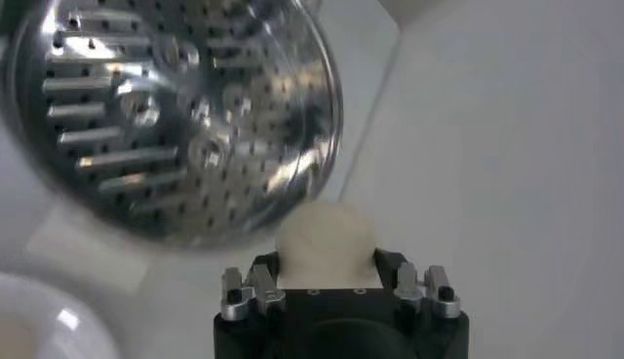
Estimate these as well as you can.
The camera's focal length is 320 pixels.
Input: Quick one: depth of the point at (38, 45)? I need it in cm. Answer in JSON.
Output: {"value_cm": 26.5}
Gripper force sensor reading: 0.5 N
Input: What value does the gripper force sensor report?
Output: The gripper force sensor reports 0.5 N.
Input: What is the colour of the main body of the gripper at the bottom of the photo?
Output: Black
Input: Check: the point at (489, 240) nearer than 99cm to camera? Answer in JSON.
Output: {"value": true}
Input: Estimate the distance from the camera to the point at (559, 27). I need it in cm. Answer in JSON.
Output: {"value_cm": 48.1}
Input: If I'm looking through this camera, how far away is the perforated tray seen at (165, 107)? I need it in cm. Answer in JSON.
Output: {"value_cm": 32.6}
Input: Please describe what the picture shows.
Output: A robotic gripper holds a pale, rounded object near a shiny round metal vessel with a perforated surface, while part of a white dish is visible at the lower left.
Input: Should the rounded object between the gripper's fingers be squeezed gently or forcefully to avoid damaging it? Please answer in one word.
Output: Gently
